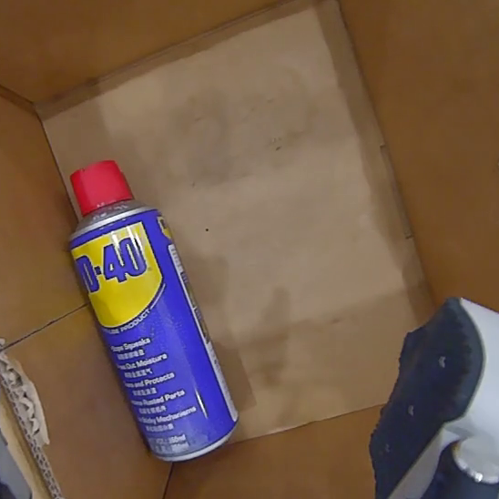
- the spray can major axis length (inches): 7.6
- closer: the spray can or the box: box
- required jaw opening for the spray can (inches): 2.4
